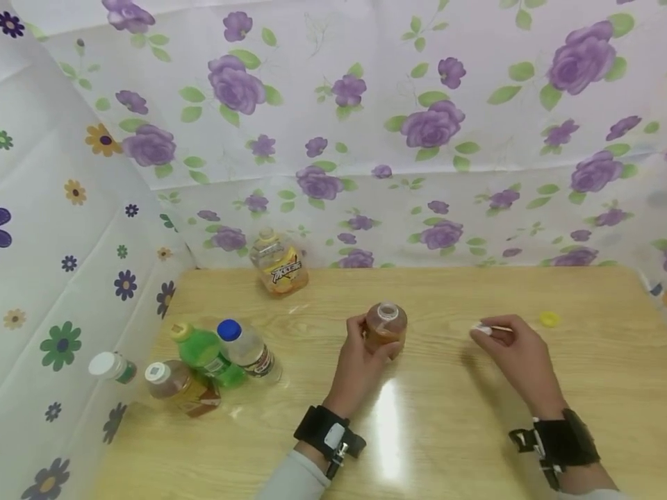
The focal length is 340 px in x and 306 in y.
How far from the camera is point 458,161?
55.9cm

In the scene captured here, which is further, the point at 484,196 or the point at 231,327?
the point at 484,196

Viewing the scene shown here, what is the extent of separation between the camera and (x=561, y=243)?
0.70 meters

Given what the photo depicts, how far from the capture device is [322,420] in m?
0.46

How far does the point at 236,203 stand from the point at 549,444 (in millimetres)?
621

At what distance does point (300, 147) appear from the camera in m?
0.56

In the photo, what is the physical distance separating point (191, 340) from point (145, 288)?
0.22 m

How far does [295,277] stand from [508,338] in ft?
1.33

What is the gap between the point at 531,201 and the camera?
615 mm

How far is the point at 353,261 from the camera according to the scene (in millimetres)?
780

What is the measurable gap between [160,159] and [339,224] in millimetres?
351

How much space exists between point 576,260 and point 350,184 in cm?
52.8

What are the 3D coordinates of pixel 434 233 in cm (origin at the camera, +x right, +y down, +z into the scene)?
(20.4, -3.7, 70.1)

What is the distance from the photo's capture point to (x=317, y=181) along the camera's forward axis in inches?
24.11

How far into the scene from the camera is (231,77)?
47.7cm

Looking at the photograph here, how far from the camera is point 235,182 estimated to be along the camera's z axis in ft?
2.02

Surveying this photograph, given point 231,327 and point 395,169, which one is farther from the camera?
point 395,169

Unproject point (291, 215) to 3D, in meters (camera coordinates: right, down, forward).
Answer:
(-0.085, -0.078, 0.683)

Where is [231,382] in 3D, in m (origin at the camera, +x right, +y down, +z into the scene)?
(-0.192, 0.276, 0.634)

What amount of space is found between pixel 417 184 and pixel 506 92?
195mm

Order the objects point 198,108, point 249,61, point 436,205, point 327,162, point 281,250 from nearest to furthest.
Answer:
point 249,61, point 198,108, point 327,162, point 436,205, point 281,250

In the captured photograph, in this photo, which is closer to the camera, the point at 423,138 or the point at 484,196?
the point at 423,138

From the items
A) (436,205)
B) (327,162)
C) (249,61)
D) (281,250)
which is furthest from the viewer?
(281,250)
